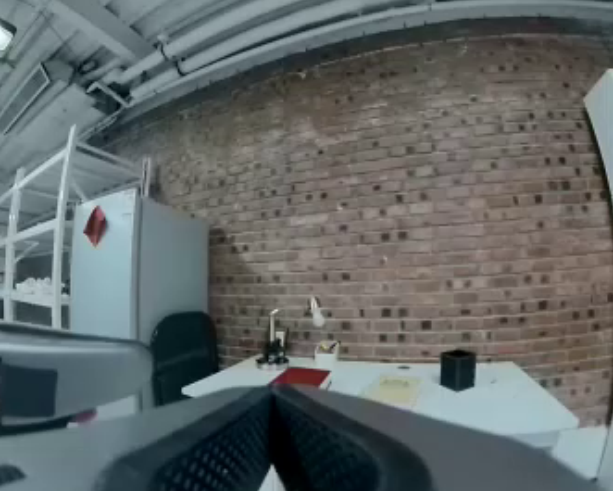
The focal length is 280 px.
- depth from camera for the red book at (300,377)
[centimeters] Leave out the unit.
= 91.3
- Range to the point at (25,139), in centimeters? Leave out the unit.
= 195.5
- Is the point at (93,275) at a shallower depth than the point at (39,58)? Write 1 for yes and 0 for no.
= 1
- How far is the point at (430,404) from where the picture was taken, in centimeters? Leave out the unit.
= 74.0
